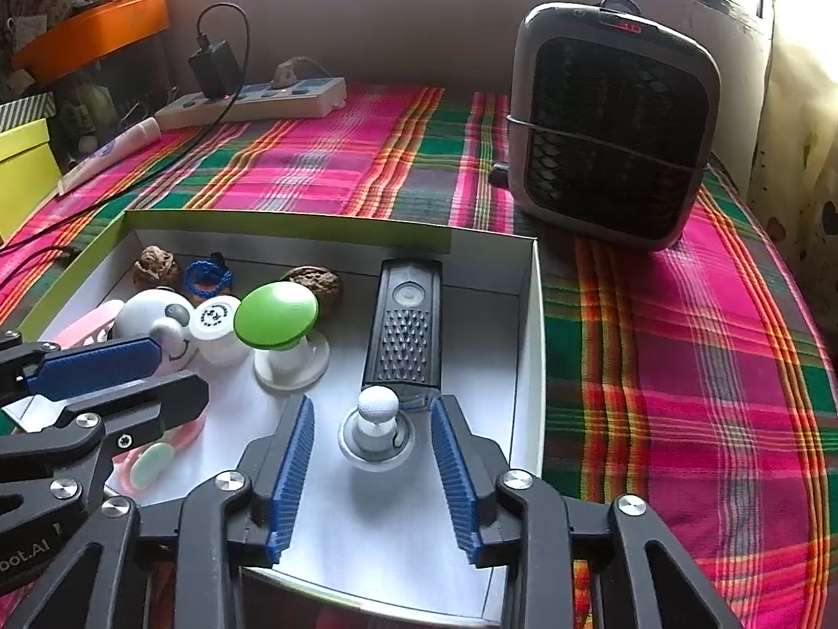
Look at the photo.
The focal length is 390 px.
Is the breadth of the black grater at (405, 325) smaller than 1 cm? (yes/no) no
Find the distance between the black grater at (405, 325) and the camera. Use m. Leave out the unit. 0.145
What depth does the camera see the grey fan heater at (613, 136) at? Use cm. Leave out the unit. 15.5
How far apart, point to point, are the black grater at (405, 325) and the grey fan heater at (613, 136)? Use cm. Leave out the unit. 14.3
